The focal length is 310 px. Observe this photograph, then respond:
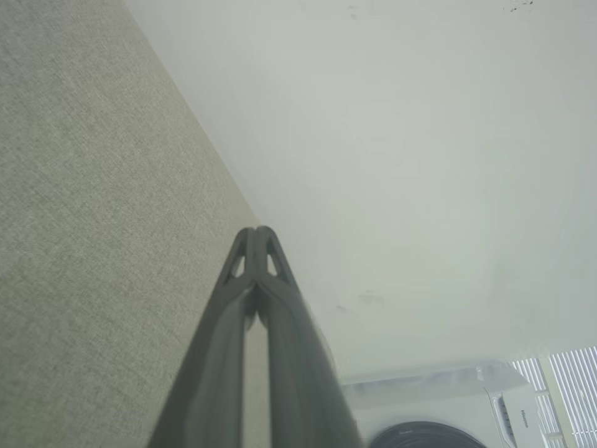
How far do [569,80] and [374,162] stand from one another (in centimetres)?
35.1

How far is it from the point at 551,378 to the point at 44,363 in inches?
54.20

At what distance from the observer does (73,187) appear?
0.166 meters

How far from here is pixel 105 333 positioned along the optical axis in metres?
0.163

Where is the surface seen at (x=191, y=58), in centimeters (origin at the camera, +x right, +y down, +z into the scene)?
(-19.1, -30.0, 52.3)

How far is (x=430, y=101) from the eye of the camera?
576 mm

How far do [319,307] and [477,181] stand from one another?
531 millimetres

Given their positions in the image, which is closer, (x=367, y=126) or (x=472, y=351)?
(x=367, y=126)

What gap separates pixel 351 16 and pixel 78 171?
494mm

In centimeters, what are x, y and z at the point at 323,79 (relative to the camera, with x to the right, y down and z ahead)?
(4.6, -26.2, 55.0)

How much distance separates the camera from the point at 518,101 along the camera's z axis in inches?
22.68

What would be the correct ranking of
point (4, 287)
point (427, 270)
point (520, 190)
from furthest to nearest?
point (427, 270), point (520, 190), point (4, 287)

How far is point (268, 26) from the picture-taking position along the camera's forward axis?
49.7cm

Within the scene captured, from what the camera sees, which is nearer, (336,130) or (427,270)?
(336,130)

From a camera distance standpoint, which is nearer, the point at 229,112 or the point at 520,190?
the point at 229,112

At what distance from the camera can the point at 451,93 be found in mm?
567

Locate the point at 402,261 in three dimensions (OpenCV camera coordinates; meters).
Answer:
(0.269, 0.097, 0.820)

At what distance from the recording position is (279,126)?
23.62 inches

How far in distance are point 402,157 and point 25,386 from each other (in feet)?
2.143

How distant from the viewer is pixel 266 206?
0.711 metres

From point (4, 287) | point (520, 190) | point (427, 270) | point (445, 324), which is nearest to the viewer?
point (4, 287)

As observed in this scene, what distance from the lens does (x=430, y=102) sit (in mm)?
577
